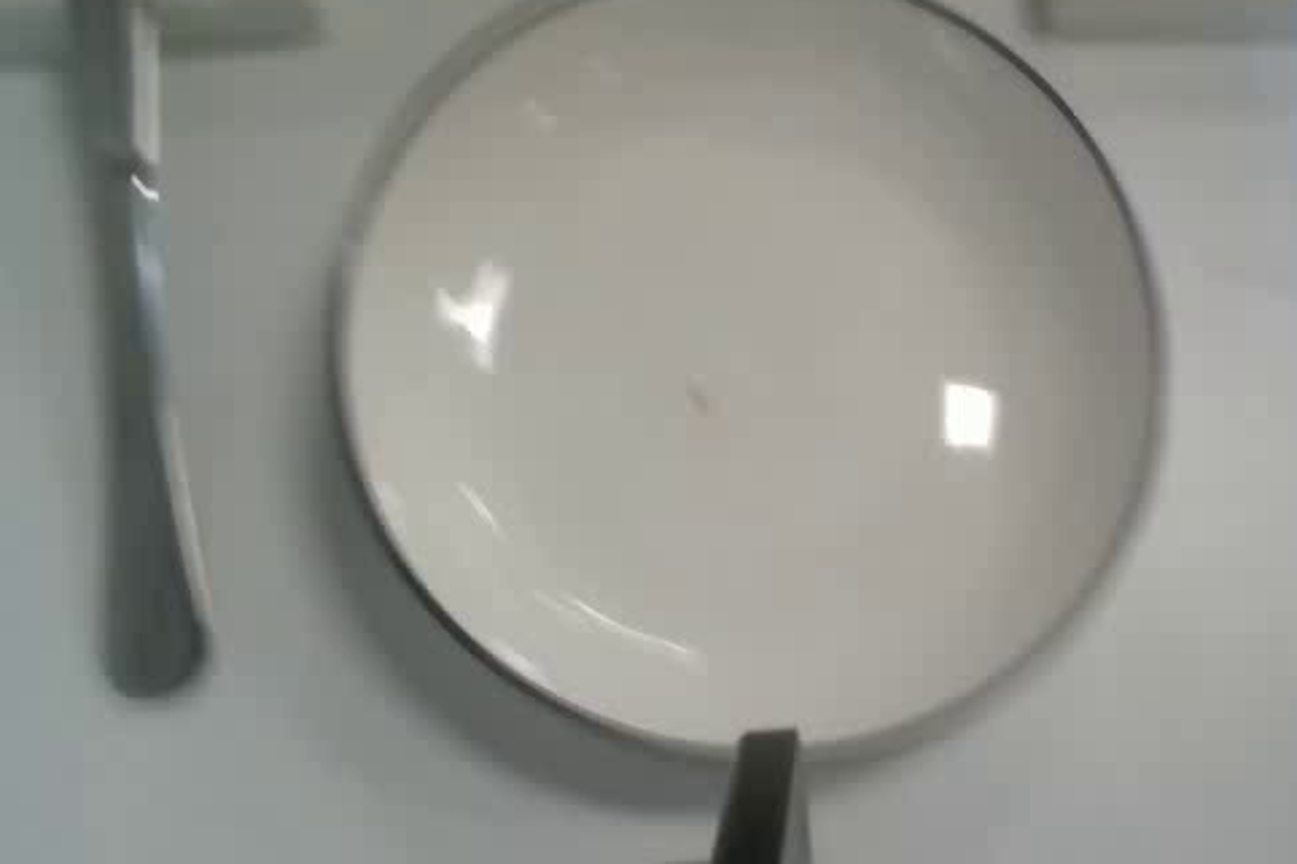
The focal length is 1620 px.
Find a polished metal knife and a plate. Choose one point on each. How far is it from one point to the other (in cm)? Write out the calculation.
Polished metal knife: at (154, 590), depth ~ 36.1 cm
Plate: at (746, 335), depth ~ 38.6 cm
Gap across the image ~ 14.1 cm
Depth gap = 38.6 - 36.1 = 2.5 cm
Total distance = sqrt(gap across the image**2 + depth gap**2) = sqrt(14.1**2 + 2.5**2) = 14.3 cm
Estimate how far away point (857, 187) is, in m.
0.400
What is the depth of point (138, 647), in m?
0.359
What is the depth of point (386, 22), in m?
0.404
